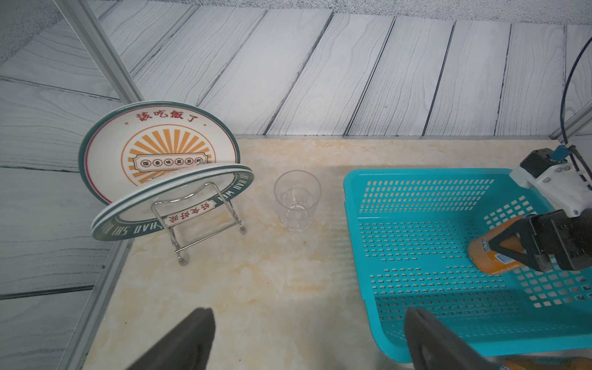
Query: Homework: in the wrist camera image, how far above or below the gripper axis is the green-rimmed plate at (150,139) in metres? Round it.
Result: up by 0.02
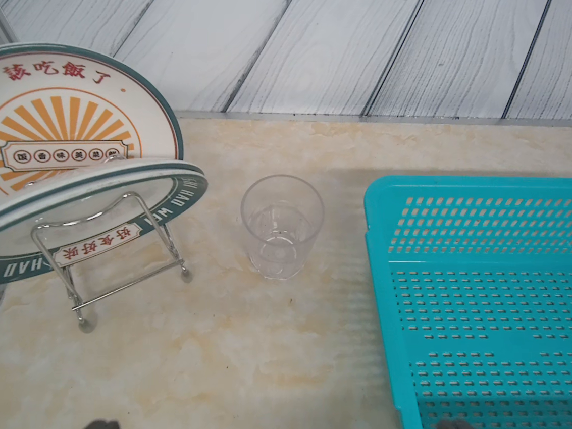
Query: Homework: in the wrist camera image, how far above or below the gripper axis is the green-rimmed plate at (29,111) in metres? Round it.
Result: up by 0.05
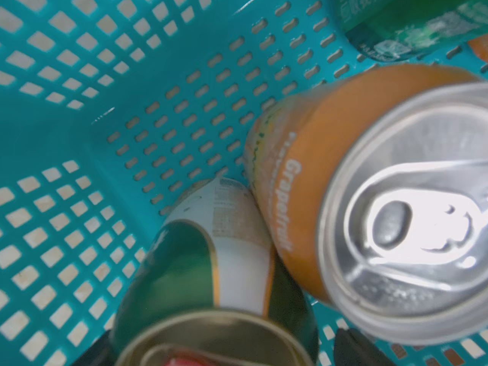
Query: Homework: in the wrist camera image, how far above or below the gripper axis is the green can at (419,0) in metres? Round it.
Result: up by 0.10
